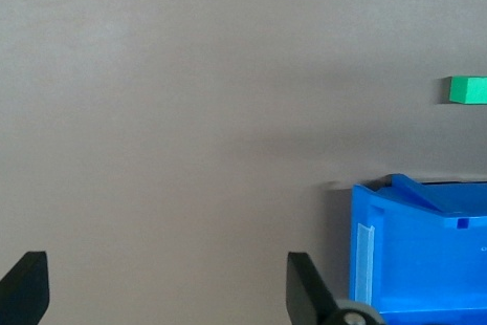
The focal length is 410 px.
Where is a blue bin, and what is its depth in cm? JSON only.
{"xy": [438, 248], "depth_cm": 59.7}
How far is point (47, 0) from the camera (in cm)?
55.3
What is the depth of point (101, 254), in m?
0.612
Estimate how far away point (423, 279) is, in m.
0.606
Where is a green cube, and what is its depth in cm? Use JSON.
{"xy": [468, 89], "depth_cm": 53.1}
